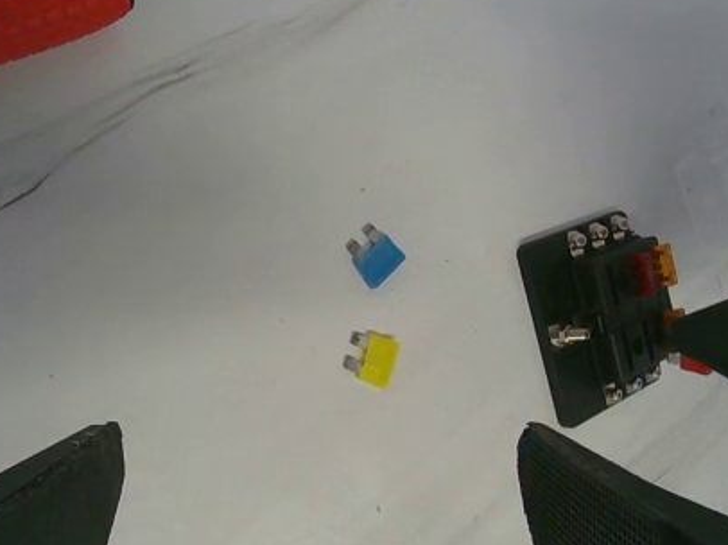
Q: how far are the fingertips from the yellow fuse seen at 373,364 (millimeters)? Just the number. 121
Say whether the arm needs to shift left or right to align with the red-handled screwdriver seen at 42,4. left
how much do we shift the wrist sideways to center the fingers on the blue fuse seen at 377,257
Measure in millimeters. 29 to the right
